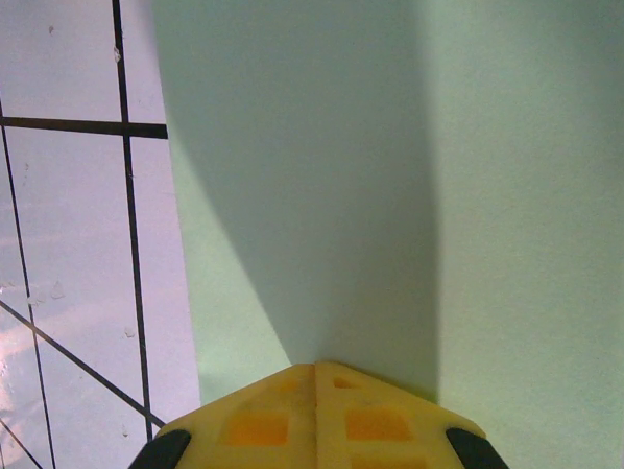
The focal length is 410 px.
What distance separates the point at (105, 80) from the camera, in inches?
~4.8 inches

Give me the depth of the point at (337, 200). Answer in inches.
~3.2 inches

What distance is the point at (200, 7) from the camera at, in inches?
~3.7 inches

